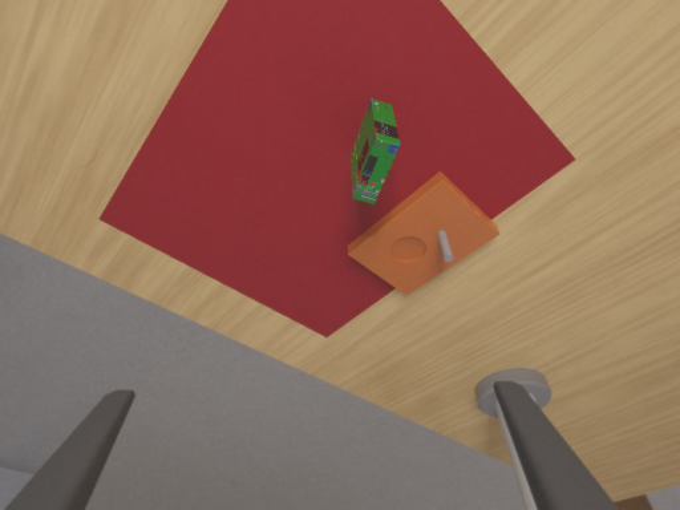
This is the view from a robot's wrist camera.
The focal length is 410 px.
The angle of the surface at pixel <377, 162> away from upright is 90 degrees.
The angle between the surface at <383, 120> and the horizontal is 90 degrees.
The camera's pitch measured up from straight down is 42 degrees.
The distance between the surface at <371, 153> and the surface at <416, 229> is 11.3 centimetres.
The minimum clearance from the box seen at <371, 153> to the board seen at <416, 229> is 4.7 centimetres.
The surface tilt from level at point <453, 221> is 0 degrees.
